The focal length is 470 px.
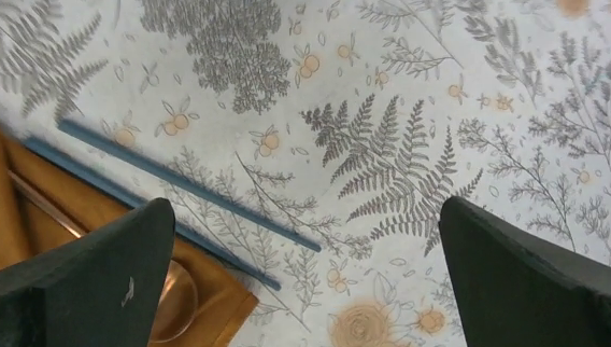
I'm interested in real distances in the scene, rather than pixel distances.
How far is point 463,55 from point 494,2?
4.7 centimetres

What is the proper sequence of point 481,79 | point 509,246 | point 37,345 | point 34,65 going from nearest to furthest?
point 37,345
point 509,246
point 34,65
point 481,79

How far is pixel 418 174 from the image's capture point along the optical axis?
342 millimetres

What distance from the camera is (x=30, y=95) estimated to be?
0.283m

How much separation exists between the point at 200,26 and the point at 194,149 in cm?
8.0

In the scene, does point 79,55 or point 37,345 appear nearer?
point 37,345

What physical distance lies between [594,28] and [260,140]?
0.912ft

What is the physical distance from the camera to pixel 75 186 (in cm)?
28.6

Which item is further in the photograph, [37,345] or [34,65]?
[34,65]

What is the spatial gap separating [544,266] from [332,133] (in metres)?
0.242

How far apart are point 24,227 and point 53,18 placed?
12.8cm

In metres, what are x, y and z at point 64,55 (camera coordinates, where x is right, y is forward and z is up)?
(-0.150, 0.284, 0.073)

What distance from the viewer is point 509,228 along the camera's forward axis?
0.113m

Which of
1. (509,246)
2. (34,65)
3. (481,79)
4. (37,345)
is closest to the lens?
(37,345)

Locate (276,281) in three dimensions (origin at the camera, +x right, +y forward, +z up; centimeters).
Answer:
(-2.0, 32.9, -7.5)

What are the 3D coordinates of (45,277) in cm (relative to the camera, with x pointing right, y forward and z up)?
(-4.7, 8.5, -1.9)

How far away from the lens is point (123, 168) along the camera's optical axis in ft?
0.981

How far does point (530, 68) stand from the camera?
35.1cm

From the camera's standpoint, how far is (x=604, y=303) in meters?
0.068

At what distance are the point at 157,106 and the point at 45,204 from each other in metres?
0.088

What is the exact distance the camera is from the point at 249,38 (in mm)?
306

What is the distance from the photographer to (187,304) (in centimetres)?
29.0

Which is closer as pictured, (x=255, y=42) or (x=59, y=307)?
(x=59, y=307)
